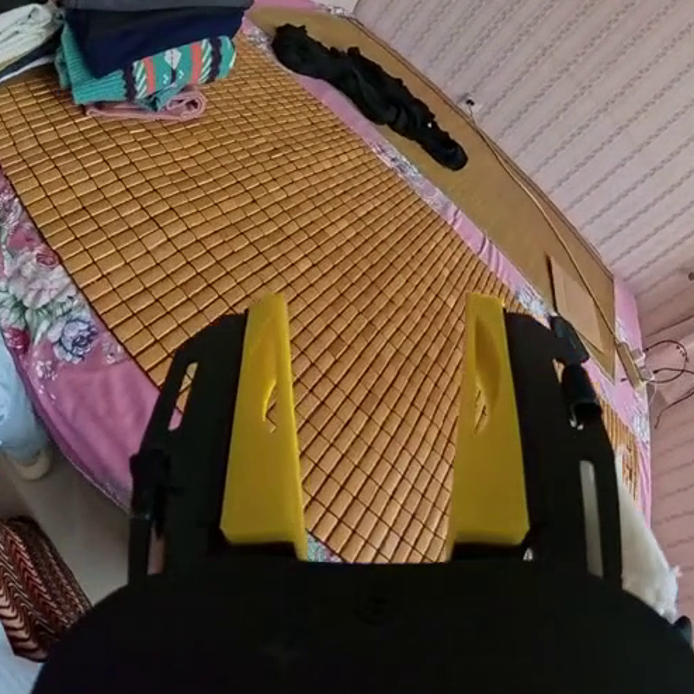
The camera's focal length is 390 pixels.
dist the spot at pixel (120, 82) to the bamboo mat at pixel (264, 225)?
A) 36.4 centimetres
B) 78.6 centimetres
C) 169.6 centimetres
A
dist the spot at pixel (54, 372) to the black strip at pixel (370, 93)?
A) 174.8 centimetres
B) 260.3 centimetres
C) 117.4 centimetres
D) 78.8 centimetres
C
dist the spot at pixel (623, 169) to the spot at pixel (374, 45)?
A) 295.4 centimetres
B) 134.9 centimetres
B
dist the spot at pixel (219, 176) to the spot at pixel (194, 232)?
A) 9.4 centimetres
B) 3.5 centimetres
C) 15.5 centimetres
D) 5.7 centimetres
C
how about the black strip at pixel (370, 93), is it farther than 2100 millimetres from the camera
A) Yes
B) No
B
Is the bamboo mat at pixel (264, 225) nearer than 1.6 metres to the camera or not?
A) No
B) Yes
B
